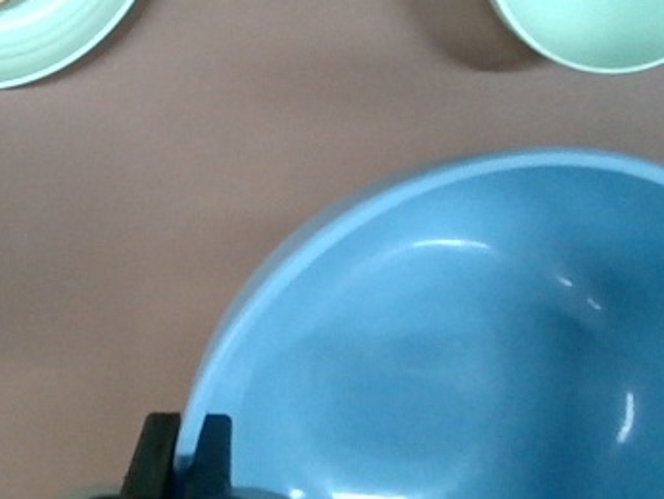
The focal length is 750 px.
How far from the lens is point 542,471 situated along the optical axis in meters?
0.209

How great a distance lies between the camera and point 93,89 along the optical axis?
38.3 centimetres

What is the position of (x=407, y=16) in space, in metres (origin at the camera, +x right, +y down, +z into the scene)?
(0.040, -0.126, 0.402)

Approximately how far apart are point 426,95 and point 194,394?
306 mm

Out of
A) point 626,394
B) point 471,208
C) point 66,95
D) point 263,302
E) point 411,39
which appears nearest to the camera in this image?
point 263,302

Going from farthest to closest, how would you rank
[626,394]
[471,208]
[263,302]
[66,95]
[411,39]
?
[411,39] → [66,95] → [626,394] → [471,208] → [263,302]

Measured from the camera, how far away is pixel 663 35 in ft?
1.273

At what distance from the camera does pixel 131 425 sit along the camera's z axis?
1.452 ft

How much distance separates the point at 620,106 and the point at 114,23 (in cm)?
28.4

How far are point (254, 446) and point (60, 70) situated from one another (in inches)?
10.54

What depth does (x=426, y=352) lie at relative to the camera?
0.657 ft

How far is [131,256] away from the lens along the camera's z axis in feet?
1.355

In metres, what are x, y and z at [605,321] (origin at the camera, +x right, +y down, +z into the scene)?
(0.068, 0.018, 0.199)

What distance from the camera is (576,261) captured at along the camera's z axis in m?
0.190

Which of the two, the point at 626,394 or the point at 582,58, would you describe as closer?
the point at 626,394

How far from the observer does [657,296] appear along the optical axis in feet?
0.616

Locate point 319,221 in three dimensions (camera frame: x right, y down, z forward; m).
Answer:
(-0.003, -0.006, 0.145)

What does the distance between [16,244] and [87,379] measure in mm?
90

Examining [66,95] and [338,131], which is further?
[338,131]

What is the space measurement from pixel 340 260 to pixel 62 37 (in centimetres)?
25.2

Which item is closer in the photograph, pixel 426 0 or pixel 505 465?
pixel 505 465

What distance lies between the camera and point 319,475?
201 millimetres
